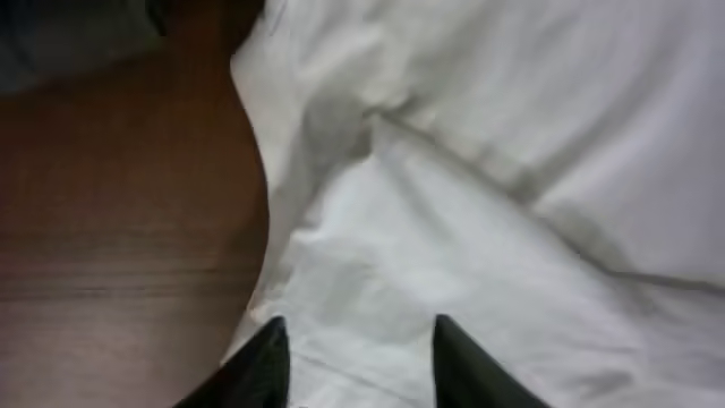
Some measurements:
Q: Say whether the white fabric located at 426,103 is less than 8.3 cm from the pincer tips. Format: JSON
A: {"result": false}
